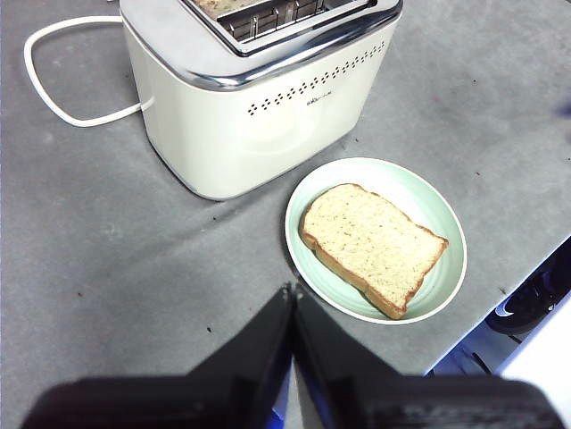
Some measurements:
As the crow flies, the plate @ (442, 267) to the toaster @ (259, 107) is 26.1 centimetres.
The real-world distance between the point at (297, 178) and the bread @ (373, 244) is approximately 12.4 centimetres.
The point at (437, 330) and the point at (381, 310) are 6.2 centimetres apart.
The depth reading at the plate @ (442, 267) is 43.8 centimetres.
